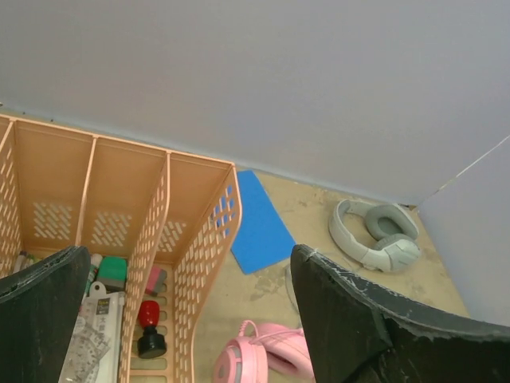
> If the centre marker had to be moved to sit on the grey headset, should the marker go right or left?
right
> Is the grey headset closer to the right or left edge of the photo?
right
